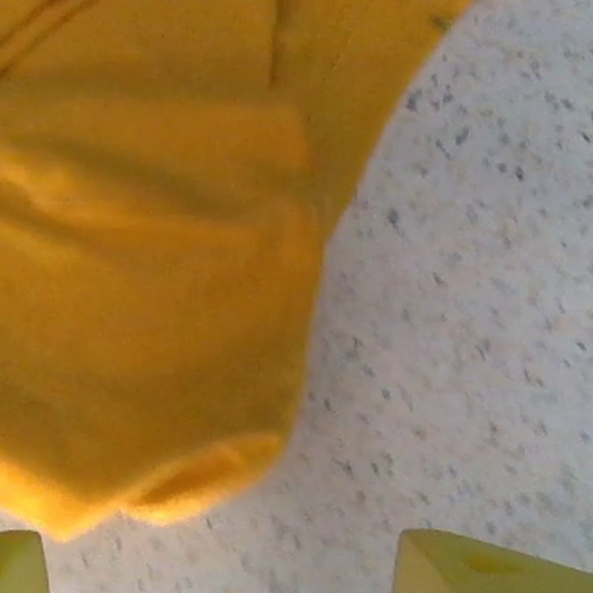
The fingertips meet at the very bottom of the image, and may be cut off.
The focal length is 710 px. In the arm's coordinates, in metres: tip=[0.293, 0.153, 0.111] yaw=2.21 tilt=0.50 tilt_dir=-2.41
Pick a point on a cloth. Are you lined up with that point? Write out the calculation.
Cloth: at (0, 143)
Going straight down, the gripper lands at: (234, 468)
Error right in the picture ≈ -0.053 m
Error up in the picture ≈ 0.075 m
Picture right, in the arm's axes = (cos(yaw), sin(yaw)) = (cos(2.21), sin(2.21)) = (-0.597, 0.803)
Picture up, in the arm's axes = (-sin(yaw), cos(yaw)) = (-0.803, -0.597)
Move = error right · picture right + error up · picture up = -0.053 · (-0.597, 0.803) + 0.075 · (-0.803, -0.597) = (-0.029, -0.087) m
Target = tip + move = (0.293, 0.153) + (-0.029, -0.087) = (0.264, 0.066) m
Distance to move = √((-0.029)² + (-0.087)²) = 0.092 m
Lined up (within 0.02 m)? 0.092 ≥ 0.02, so no
